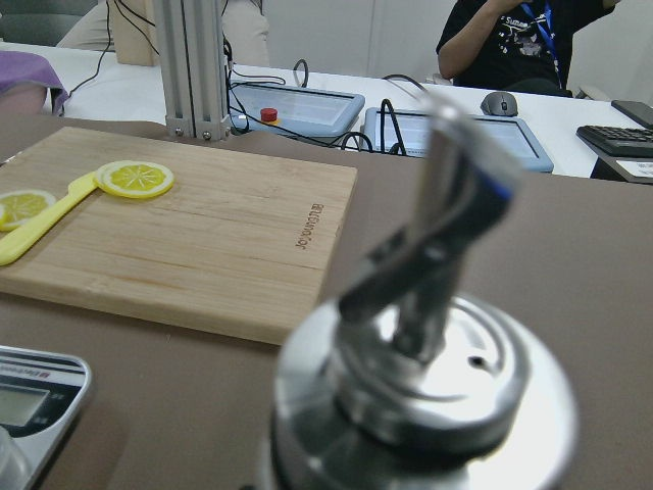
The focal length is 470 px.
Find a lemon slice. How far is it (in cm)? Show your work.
Location: (126, 178)
Edges: (95, 179), (173, 179)
Apparent span = 173 - 95 = 78 px
Real span ≈ 6.6 cm
Depth = focal length × real span / apparent span = 470 × 6.6 / 78 = 39.8 cm
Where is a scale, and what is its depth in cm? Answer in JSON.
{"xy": [44, 385], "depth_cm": 24.3}
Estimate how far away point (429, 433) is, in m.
0.162
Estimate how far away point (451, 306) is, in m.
0.178
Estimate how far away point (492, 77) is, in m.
1.569
